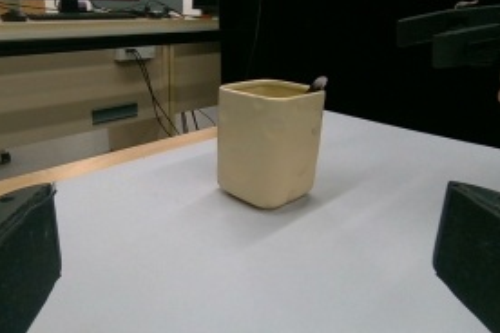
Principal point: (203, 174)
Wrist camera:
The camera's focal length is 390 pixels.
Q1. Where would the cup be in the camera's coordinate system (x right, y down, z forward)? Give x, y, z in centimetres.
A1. (5.9, -2.6, 34.4)

